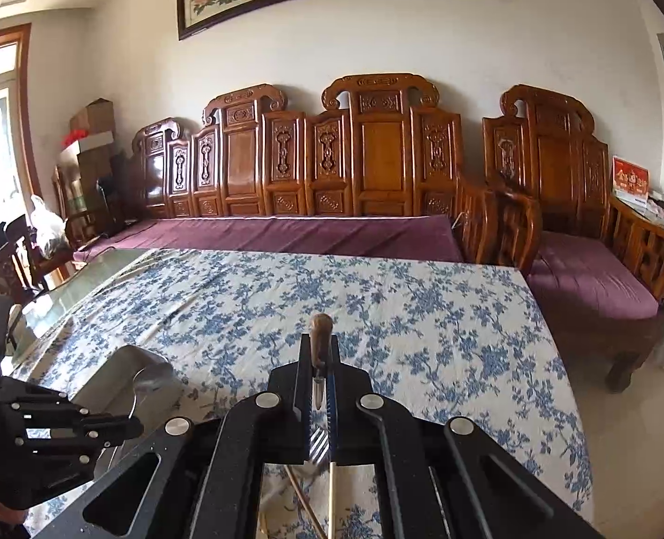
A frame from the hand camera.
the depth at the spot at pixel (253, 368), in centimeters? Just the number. 38.7
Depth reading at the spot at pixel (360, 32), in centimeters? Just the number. 99.0
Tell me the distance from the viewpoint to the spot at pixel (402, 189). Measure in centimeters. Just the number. 117.7
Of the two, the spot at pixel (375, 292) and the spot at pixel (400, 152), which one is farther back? spot at pixel (400, 152)
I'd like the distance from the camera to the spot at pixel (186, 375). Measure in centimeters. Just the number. 37.1
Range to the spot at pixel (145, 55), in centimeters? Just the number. 123.0
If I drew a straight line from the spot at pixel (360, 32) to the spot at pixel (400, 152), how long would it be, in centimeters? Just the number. 62.6
